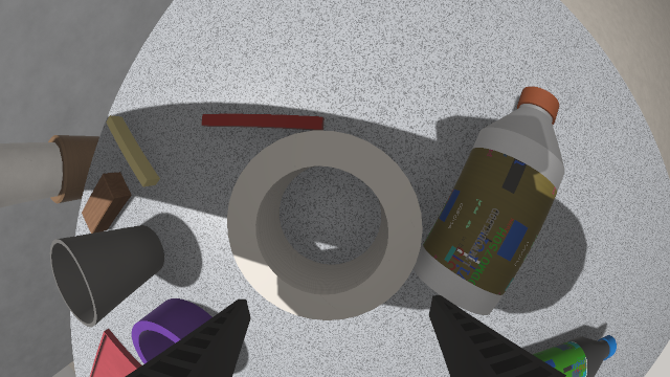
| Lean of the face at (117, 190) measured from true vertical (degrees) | 0 |
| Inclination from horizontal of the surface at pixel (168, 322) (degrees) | 89 |
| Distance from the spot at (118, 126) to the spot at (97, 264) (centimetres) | 14 |
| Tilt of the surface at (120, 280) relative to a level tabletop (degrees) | 84 |
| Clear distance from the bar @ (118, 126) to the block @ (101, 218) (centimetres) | 3 |
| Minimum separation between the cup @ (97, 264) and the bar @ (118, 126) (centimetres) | 4 |
